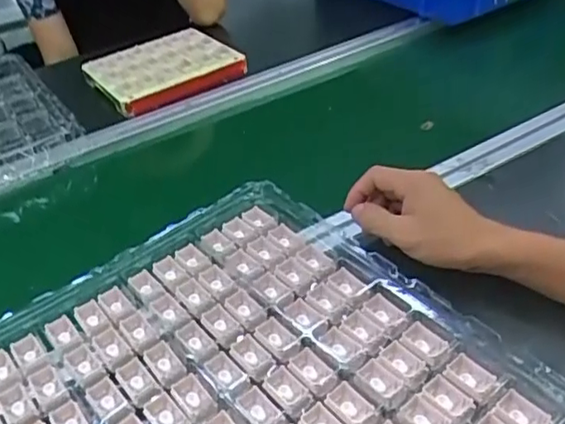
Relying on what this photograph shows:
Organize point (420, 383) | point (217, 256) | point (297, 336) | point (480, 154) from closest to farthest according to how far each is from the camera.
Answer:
1. point (420, 383)
2. point (297, 336)
3. point (217, 256)
4. point (480, 154)

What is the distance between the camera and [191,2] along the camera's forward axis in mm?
1069

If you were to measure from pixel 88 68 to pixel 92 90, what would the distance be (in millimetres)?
36

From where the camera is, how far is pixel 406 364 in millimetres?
449

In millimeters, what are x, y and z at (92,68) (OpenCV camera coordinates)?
(-300, -226, 939)

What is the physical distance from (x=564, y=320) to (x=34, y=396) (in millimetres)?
415

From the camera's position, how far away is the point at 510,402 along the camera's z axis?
1.346 feet

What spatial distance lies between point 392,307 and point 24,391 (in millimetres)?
298

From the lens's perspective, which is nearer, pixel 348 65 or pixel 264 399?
pixel 264 399

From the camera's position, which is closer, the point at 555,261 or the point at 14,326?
the point at 555,261

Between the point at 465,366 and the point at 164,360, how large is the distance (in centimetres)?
23.3

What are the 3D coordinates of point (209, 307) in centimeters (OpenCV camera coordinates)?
(-6.3, 8.2, 51.3)

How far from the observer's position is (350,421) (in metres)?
0.412

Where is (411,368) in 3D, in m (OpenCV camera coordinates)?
(0.097, 0.117, 0.447)

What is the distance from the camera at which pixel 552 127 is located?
0.688m

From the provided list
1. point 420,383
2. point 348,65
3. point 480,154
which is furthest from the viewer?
point 348,65

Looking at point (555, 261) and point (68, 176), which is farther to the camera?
point (68, 176)

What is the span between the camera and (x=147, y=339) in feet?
1.612

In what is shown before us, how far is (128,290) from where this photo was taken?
525 mm

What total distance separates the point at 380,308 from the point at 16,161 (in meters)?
0.497

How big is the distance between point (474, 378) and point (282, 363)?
0.144 meters

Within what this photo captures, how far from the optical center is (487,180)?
0.632 meters

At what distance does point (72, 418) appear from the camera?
44.1 cm
